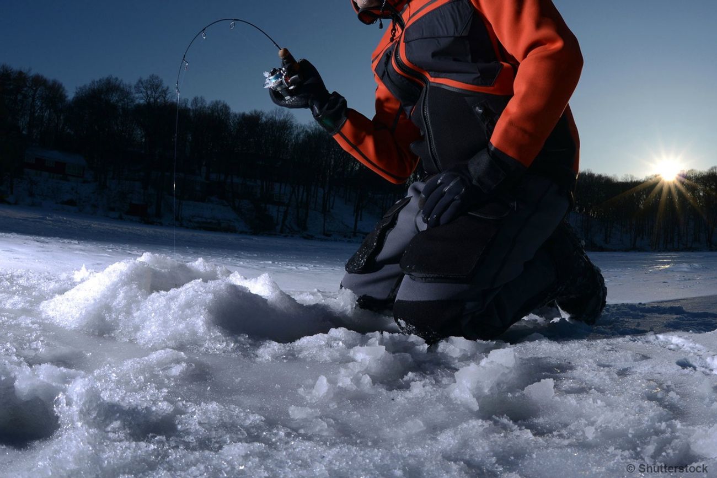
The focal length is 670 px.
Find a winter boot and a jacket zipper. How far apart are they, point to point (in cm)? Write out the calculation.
Winter boot: at (576, 277), depth ≈ 173.0 cm
Jacket zipper: at (425, 96), depth ≈ 172.3 cm
Gap across the image ≈ 61.1 cm
Depth gap = 173.0 - 172.3 = 0.7 cm
Straight-line distance = √(gap across the image² + depth gap²) = √(61.1² + 0.7²) = 61.1 cm
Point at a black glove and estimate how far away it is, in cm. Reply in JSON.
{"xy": [468, 186], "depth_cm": 153.9}
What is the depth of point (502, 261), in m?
1.546
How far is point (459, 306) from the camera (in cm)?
150.8
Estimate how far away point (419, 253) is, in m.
1.563
